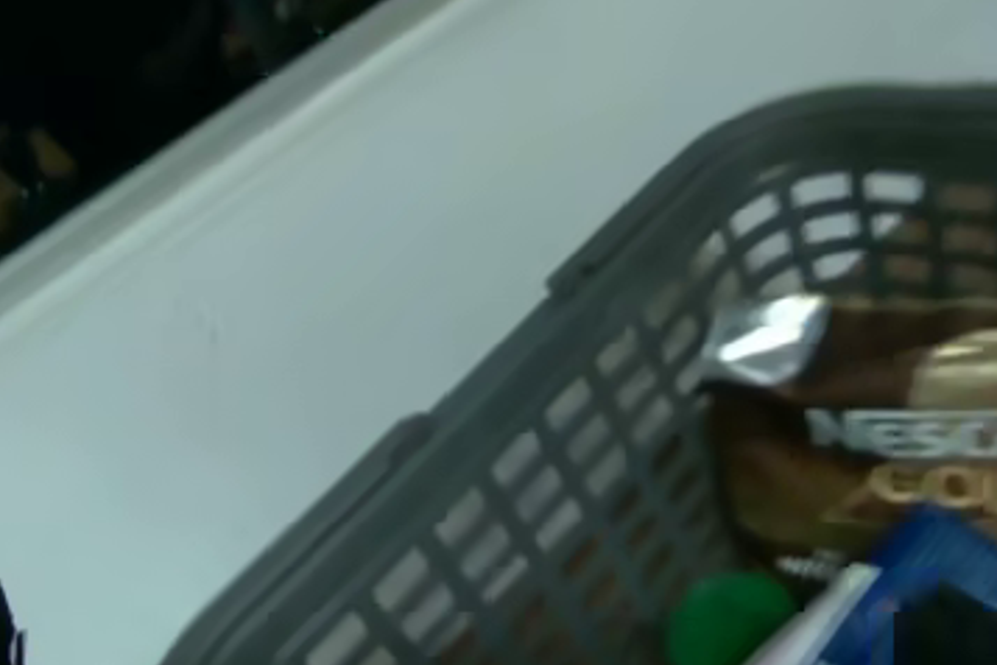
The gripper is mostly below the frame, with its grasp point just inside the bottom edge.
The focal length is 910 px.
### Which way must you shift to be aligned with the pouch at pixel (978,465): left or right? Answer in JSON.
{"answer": "right"}

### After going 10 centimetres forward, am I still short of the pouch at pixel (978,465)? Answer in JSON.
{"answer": true}

